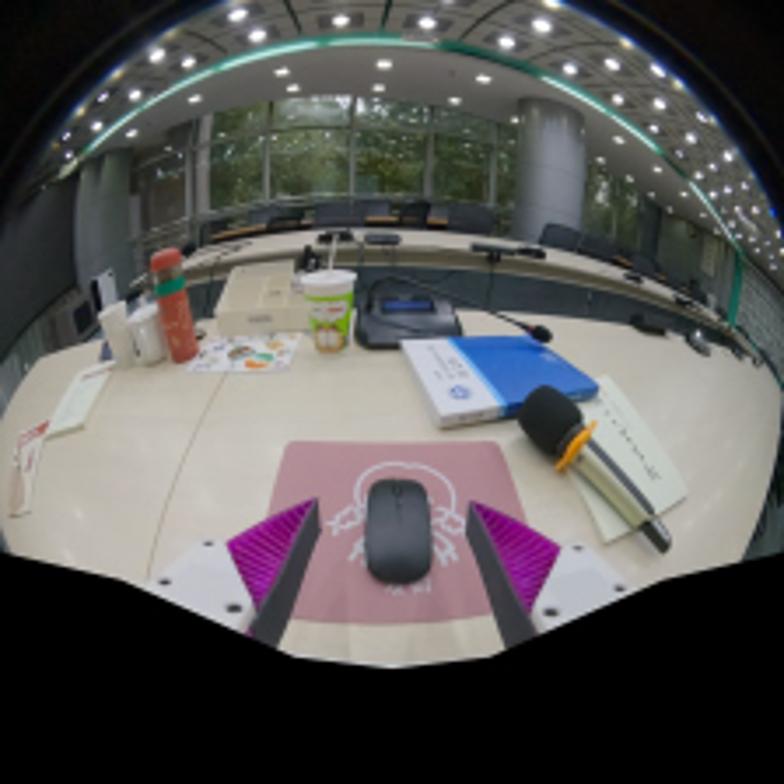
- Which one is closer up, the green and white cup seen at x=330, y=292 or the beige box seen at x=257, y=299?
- The green and white cup is in front.
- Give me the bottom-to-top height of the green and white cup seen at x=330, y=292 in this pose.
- It stands 13.5 cm high.
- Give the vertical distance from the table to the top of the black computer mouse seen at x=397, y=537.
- It reaches 3.0 cm.
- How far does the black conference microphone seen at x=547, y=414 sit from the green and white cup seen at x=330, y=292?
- Estimated: 35.2 cm.
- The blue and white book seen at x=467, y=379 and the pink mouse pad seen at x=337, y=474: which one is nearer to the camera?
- That would be the pink mouse pad.
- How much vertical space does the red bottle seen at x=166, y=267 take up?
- It's 20.6 cm tall.
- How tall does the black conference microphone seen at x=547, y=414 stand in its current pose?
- It's 7.1 cm tall.
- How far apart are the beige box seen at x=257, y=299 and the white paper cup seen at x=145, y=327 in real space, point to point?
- Just about 25.7 cm.
